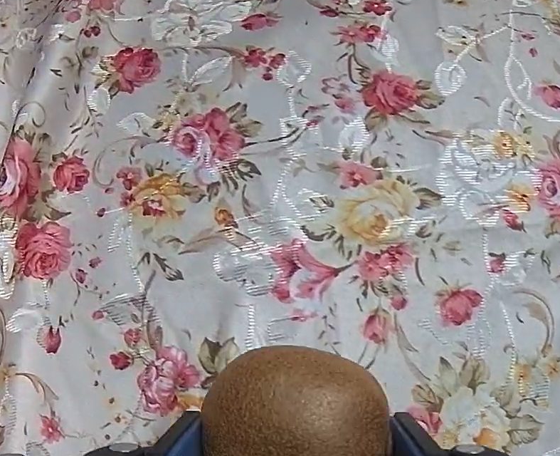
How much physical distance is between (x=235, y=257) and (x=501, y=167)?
0.367 ft

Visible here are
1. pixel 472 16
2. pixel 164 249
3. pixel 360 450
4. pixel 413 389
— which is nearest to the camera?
pixel 360 450

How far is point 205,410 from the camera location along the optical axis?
135 millimetres

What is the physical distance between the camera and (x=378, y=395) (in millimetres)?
132

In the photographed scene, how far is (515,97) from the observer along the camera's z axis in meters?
0.210

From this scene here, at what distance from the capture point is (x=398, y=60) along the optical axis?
21.8cm

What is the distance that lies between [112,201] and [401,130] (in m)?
0.120

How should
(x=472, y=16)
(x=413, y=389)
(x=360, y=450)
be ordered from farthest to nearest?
(x=472, y=16), (x=413, y=389), (x=360, y=450)

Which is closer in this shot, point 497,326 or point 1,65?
point 497,326

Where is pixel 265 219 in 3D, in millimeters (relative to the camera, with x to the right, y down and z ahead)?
(-6, -3, 202)

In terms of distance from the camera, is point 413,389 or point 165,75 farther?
point 165,75

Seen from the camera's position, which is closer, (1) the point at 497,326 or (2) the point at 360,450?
(2) the point at 360,450

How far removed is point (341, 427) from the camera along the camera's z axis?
0.122 meters

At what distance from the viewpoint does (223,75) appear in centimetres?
22.0

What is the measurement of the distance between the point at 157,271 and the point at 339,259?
6.9 centimetres

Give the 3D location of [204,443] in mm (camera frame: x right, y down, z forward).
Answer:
(-20, 56, 131)

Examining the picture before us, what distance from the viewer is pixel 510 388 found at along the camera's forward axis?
178 millimetres

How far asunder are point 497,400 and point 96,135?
19.5 centimetres

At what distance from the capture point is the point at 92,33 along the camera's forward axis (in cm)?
22.5

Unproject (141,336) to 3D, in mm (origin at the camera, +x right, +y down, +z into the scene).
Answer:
(-53, 40, 194)

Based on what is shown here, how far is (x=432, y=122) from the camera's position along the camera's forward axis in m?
0.209

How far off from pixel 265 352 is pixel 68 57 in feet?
0.531
